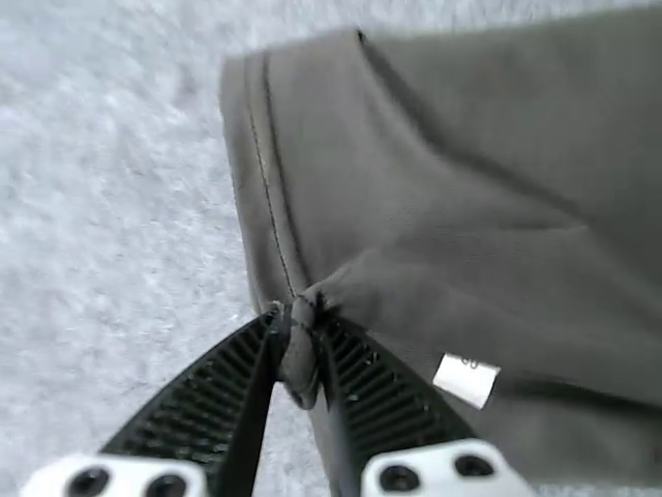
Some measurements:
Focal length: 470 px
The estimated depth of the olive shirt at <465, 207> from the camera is 16 centimeters.
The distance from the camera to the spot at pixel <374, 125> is 17 centimeters.
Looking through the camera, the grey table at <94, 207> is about 22 centimeters away.
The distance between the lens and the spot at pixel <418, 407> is 9 centimeters.
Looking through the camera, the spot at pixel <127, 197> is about 21 centimeters away.
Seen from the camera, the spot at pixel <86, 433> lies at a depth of 22 centimeters.
